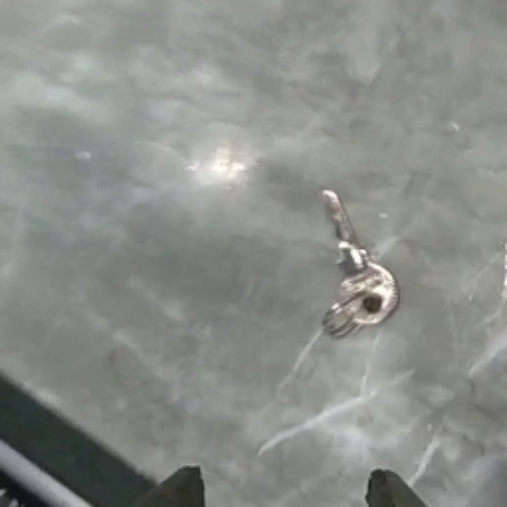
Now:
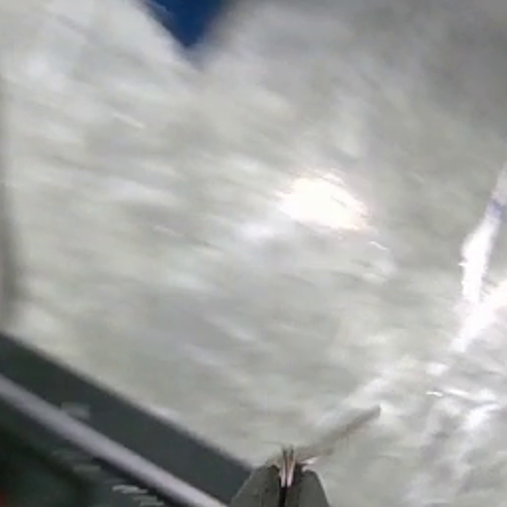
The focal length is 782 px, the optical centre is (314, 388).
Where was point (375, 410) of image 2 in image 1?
[345, 438]
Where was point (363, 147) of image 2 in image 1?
[385, 73]
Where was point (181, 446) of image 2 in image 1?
[65, 445]
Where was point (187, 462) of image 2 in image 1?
[71, 466]
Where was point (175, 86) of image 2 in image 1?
out of view
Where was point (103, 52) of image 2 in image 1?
out of view
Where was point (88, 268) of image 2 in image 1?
out of view
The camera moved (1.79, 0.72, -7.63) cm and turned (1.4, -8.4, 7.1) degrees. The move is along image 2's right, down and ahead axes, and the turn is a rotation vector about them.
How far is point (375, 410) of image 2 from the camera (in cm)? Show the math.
Same point in image 1: (345, 438)
Lens distortion: small
Without the rotation = (345, 438) rotated by (-1.4, 8.4, -7.1) degrees = (469, 447)
Shift in x = 469 - 375 = 94 px
Pixels from centre = 469 - 314 = 155 px
Depth = (focal length * move right - pixels from centre * move ahead) / shift = (782 * 1.79 - 155 * (-7.63)) / 94 = (1399.78 - (-1182.65)) / 94 = 2582.43 / 94 = 27.5 cm
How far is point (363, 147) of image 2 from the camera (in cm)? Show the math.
Same point in image 1: (385, 73)
Lens distortion: small
Without the rotation = (385, 73) rotated by (-1.4, 8.4, -7.1) degrees = (462, 75)
Shift in x = 462 - 363 = 99 px
Pixels from centre = 462 - 314 = 148 px
Depth = (focal length * move right - pixels from centre * move ahead) / shift = (782 * 1.79 - 148 * (-7.63)) / 99 = (1399.78 - (-1129.24)) / 99 = 2529.02 / 99 = 25.5 cm
